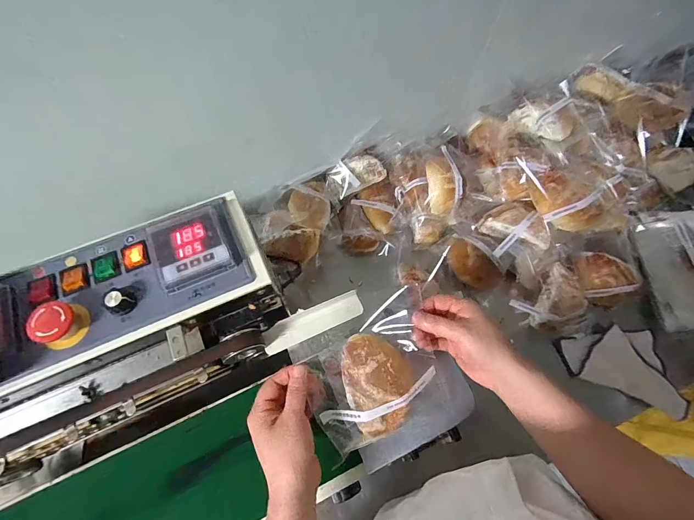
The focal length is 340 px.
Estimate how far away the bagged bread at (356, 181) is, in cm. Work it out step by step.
Endpoints: (328, 196), (381, 162)
Actual span ≈ 11.7 cm
Apparent span = sqrt((381 - 328)^2 + (196 - 162)^2) = 63 px
Distance = focal length * actual span / apparent span = 340 * 11.7 / 63 = 63.1 cm
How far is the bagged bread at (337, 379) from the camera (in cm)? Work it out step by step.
Endpoints: (407, 286), (343, 458)
Actual span ≈ 20.5 cm
Apparent span = sqrt((407 - 343)^2 + (458 - 286)^2) = 184 px
Distance = focal length * actual span / apparent span = 340 * 20.5 / 184 = 37.9 cm
